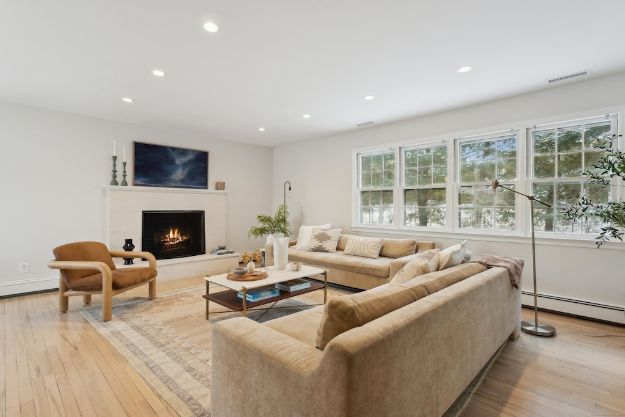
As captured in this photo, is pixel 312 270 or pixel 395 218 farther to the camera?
pixel 395 218

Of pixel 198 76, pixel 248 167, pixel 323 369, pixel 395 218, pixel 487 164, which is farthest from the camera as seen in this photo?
pixel 248 167

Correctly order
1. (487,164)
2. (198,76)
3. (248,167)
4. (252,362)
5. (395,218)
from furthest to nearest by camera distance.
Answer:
(248,167), (395,218), (487,164), (198,76), (252,362)

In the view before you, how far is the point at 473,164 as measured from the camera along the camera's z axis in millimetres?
4180

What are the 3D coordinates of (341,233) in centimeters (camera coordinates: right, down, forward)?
(51, 44, 544)

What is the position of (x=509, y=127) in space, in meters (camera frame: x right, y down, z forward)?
(2.41, -0.99, 3.77)

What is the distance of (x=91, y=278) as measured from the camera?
3418 mm

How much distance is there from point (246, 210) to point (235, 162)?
3.33 ft

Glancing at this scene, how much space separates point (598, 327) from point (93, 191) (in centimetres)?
650

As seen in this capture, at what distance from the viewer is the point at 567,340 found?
2768mm

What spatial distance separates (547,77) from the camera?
3.22 meters

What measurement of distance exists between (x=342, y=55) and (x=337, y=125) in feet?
7.67

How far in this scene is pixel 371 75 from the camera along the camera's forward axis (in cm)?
316

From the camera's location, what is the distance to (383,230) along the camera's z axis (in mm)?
5008

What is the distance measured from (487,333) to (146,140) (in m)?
5.38

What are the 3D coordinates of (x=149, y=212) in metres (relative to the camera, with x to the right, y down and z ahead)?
(-2.69, 0.07, 5.08)

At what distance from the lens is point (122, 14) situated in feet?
7.04

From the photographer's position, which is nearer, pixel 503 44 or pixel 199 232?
pixel 503 44

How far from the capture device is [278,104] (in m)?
4.05

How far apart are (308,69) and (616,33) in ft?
8.14

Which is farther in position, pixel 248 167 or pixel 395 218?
pixel 248 167

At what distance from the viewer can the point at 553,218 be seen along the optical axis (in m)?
3.58

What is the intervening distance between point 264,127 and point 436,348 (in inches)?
176
